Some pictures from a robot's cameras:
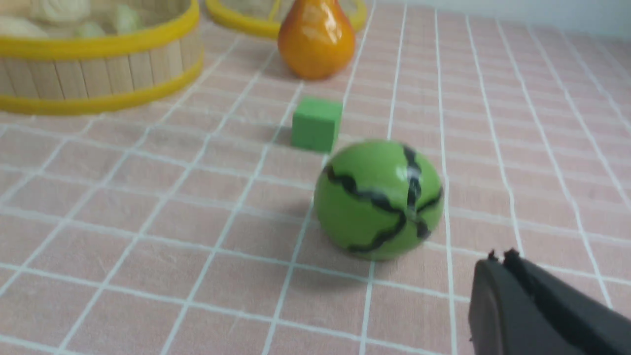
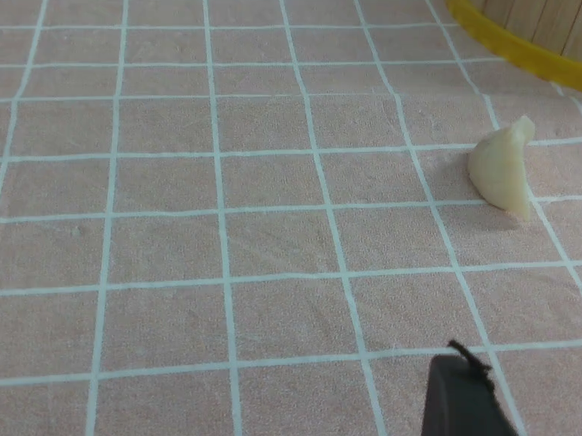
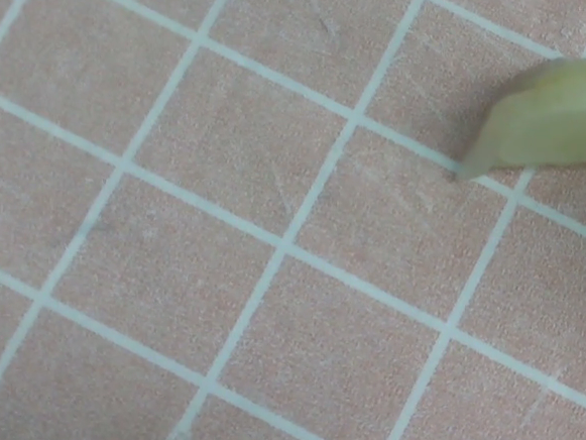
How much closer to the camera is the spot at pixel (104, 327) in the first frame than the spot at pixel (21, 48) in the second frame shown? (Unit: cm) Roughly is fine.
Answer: 15 cm
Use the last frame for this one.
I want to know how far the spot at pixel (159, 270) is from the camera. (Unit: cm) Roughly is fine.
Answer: 25 cm
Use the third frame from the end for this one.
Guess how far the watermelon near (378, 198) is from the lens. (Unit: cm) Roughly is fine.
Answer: 23 cm
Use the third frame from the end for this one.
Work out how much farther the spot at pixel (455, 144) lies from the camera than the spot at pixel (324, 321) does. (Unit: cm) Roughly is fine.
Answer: 16 cm
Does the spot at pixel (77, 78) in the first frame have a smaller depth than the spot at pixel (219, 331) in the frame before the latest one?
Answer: no
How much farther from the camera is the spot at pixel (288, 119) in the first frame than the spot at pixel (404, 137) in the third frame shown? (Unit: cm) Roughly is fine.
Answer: 16 cm
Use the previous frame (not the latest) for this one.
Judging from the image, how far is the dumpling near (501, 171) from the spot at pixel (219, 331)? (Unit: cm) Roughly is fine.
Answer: 16 cm
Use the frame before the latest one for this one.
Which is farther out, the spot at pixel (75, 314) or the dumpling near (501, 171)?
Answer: the dumpling near (501, 171)
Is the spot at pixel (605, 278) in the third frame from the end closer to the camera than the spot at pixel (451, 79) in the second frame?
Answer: yes
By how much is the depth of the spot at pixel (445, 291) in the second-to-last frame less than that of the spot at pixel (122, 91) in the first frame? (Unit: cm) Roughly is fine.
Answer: 11 cm
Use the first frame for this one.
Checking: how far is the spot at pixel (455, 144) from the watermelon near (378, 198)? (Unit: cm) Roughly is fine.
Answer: 20 cm
